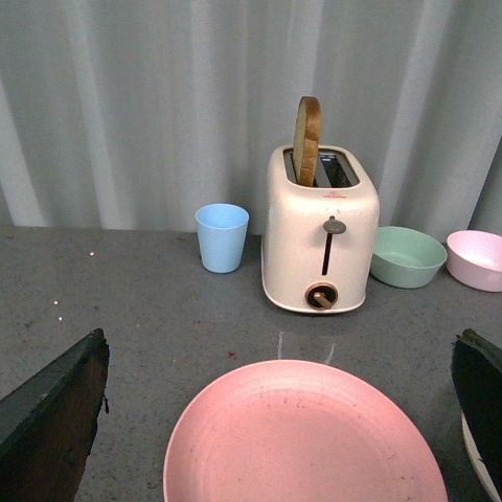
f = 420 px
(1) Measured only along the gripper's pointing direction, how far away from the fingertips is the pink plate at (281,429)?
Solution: The pink plate at (281,429): 19.0 centimeters.
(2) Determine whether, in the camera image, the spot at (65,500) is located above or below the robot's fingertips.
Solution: In the camera image, the spot at (65,500) is below the robot's fingertips.
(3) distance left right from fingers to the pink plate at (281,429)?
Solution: Best guess: 3.1 centimeters right.
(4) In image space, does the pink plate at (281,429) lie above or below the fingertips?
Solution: In the photo, the pink plate at (281,429) is below the fingertips.
